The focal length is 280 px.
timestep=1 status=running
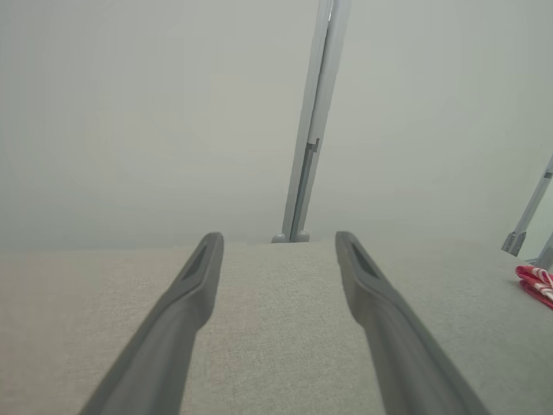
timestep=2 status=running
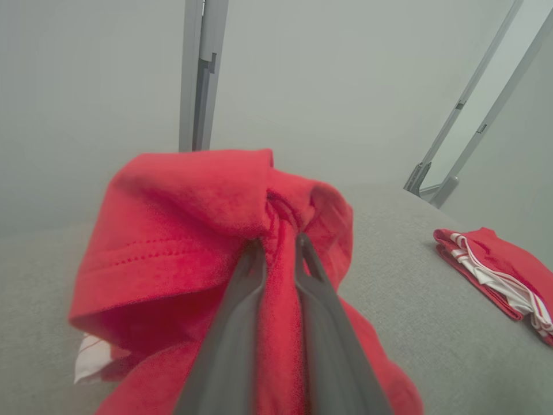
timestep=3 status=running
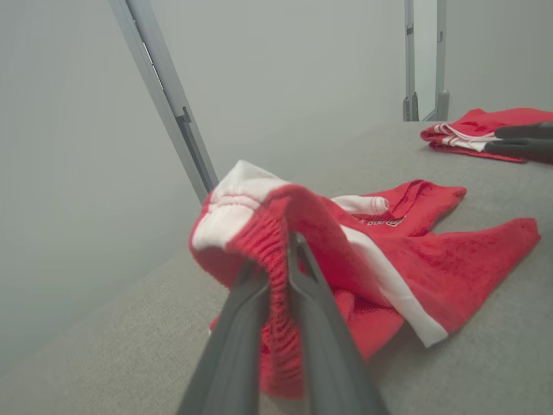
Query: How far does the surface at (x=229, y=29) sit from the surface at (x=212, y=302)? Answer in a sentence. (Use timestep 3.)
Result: They're about 608 mm apart.
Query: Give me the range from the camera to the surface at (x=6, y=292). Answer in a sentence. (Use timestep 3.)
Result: I'd say 483 mm.
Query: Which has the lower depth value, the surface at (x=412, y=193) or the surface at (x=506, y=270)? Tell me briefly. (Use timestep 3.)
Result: The surface at (x=506, y=270), it seems.
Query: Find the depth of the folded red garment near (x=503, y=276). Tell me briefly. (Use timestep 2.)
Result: Depth: 354 mm.
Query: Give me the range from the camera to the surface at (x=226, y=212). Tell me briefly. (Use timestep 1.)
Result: Around 711 mm.
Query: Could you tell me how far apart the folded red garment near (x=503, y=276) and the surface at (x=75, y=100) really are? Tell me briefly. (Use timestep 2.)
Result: Straight line: 656 mm.
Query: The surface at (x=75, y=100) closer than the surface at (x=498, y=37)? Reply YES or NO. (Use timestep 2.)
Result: YES
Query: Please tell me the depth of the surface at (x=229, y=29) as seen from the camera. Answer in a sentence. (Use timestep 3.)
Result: The surface at (x=229, y=29) sits about 638 mm away.
